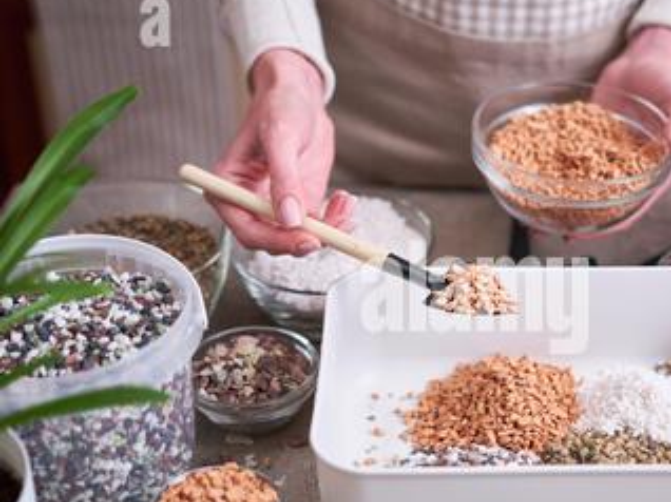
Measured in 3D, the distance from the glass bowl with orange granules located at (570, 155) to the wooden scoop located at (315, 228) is 208 millimetres.
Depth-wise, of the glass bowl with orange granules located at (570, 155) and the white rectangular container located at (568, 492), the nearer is the white rectangular container.
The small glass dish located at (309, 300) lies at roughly 1153 millimetres from the camera.
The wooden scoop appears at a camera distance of 1089 millimetres.
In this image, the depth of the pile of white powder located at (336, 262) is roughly 1181 millimetres.
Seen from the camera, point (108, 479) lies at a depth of 985 millimetres.
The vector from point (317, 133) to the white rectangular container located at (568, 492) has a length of 352 millimetres.
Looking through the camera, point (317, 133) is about 1205 millimetres away.
